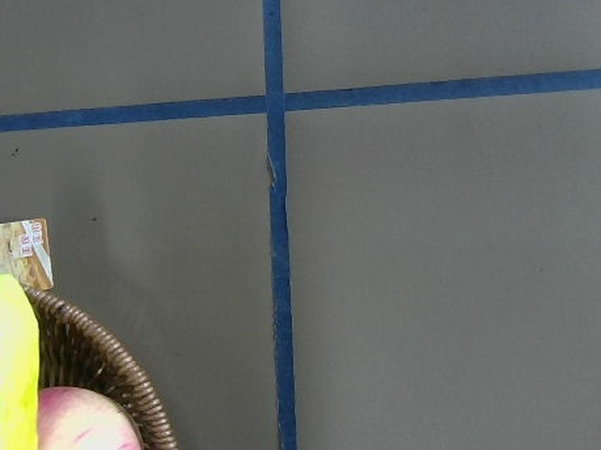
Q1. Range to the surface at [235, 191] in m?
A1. 0.34 metres.

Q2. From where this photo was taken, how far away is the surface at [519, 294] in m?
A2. 0.32 metres.

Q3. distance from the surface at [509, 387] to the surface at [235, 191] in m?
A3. 0.18 metres.

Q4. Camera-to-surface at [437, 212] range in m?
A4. 0.32 metres.

